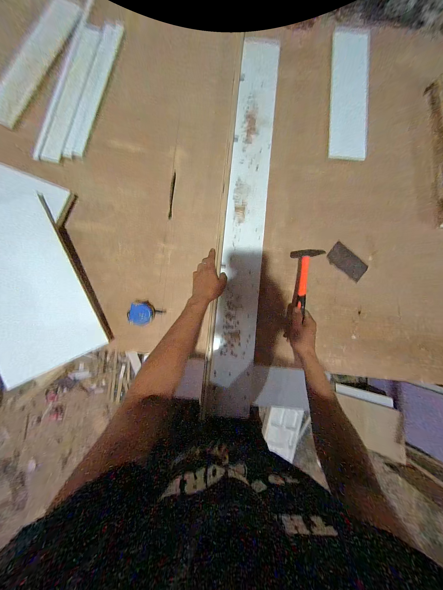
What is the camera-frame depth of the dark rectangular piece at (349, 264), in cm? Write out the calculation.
Opposite edges: (330, 249), (364, 274)
Real size across the line of sight ≈ 13.4 cm
Apparent size = sqrt((364 - 330)^2 + (274 - 249)^2) = 42 px
Focal length ≈ 190 px
Distance from the camera = focal length * real size / apparent size = 190 * 13.4 / 42 = 60.6 cm
